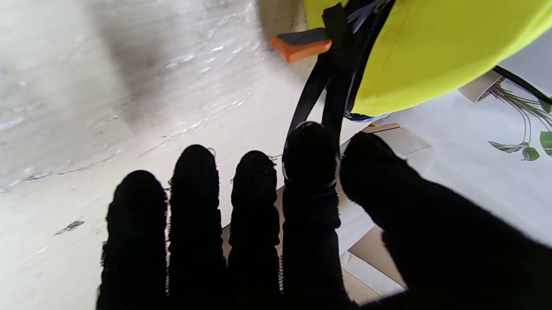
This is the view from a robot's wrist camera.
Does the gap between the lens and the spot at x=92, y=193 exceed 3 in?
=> Yes
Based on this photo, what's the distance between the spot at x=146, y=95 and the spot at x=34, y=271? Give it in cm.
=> They're about 16.8 cm apart.
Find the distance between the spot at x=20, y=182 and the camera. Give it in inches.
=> Depth: 4.6 in.
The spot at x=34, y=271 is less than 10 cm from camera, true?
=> No
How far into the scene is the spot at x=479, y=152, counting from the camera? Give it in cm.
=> Approximately 63.3 cm.
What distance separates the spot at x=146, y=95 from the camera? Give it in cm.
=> About 12.7 cm from the camera.
